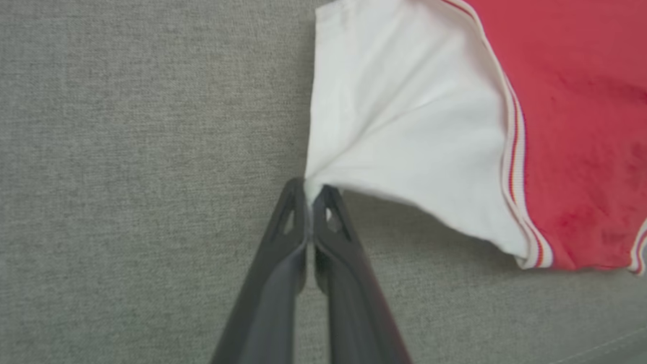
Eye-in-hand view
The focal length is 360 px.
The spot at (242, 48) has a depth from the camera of 16.3 cm.
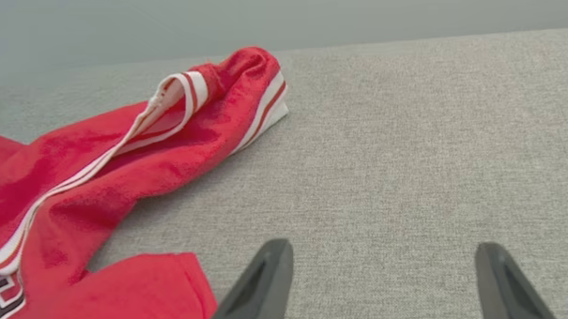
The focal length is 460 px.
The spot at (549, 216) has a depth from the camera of 20.3 cm.
